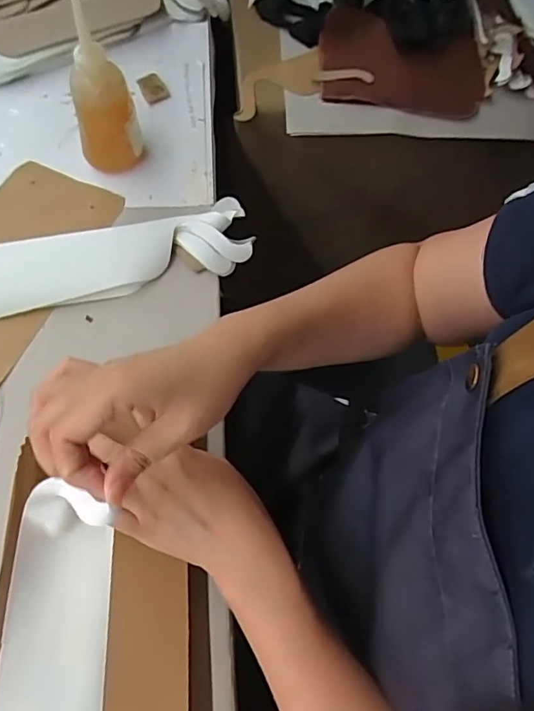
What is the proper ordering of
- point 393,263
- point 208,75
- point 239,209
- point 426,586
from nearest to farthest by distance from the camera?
point 426,586 → point 393,263 → point 239,209 → point 208,75

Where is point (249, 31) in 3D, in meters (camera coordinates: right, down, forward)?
(-0.027, -0.421, 0.693)

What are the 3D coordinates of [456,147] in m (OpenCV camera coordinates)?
(0.238, -0.264, 0.689)

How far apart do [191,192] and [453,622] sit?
0.46 meters

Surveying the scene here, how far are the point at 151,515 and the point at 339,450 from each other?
0.27 m

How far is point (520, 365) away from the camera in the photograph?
10.26 inches

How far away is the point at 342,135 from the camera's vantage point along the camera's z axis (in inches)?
25.73

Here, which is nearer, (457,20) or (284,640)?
(284,640)

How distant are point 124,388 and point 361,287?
20.2cm

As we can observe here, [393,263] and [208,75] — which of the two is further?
[208,75]

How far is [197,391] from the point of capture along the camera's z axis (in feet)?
0.94

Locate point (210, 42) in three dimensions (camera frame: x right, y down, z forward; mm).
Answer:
(-76, -396, 671)

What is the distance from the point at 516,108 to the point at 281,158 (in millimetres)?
303

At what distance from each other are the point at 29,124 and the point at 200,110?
0.625ft

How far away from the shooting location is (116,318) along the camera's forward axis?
0.48m

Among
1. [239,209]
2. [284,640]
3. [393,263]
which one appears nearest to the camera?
[284,640]

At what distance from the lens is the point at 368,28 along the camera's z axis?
69.9cm

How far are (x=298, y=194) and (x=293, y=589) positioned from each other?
0.59m

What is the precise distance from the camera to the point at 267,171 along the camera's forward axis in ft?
2.37

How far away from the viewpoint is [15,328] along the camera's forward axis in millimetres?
469

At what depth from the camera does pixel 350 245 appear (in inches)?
35.49

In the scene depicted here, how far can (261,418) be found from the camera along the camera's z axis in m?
0.58

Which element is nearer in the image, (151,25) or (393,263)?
(393,263)
